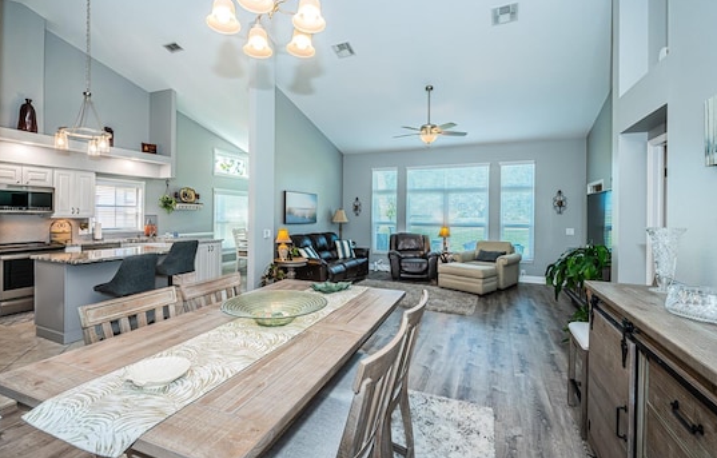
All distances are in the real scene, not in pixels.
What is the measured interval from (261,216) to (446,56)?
328 cm

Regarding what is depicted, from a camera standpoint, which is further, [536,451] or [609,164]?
[609,164]

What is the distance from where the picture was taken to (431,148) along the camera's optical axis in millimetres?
7980

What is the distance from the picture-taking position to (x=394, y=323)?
14.2ft

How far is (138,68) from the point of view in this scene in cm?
558

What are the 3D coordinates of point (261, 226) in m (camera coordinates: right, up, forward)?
(-1.32, 0.04, 4.50)

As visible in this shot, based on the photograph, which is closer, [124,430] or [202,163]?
[124,430]

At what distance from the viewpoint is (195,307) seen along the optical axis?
2.00 metres

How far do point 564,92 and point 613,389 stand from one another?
16.4 feet

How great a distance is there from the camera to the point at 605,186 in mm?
5372

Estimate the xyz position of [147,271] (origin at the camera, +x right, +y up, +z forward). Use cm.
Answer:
(-213, -43, 333)

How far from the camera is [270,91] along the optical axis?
4.60 metres

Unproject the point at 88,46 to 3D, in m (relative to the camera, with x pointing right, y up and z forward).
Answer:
(-4.00, 2.70, 4.75)

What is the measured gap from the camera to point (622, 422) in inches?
58.5

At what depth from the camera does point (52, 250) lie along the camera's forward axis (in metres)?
4.53

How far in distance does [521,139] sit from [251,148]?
18.3 ft

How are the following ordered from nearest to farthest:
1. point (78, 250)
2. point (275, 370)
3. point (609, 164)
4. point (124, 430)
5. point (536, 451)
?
1. point (124, 430)
2. point (275, 370)
3. point (536, 451)
4. point (78, 250)
5. point (609, 164)

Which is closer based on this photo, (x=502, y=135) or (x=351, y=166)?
(x=502, y=135)

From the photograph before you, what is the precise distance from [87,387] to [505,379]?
289cm

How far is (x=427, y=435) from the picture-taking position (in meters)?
2.13

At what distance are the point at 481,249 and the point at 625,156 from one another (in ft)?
14.8

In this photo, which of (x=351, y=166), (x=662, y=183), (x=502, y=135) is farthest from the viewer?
(x=351, y=166)

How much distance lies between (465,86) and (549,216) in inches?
139
